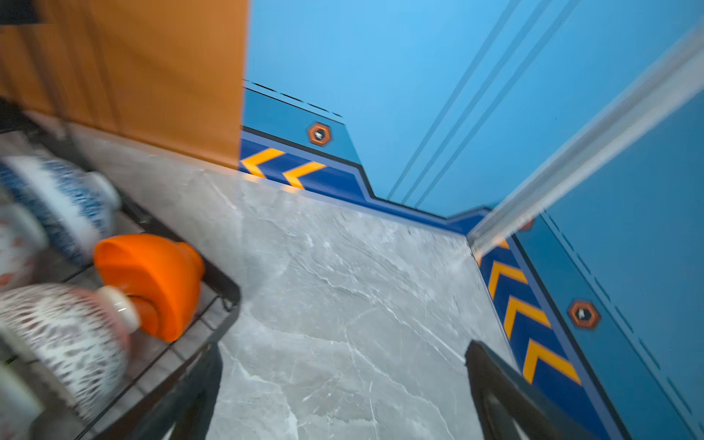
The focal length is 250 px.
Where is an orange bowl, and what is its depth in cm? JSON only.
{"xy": [153, 278], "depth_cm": 22.2}
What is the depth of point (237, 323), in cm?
31.3
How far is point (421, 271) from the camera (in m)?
0.48
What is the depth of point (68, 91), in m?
0.40
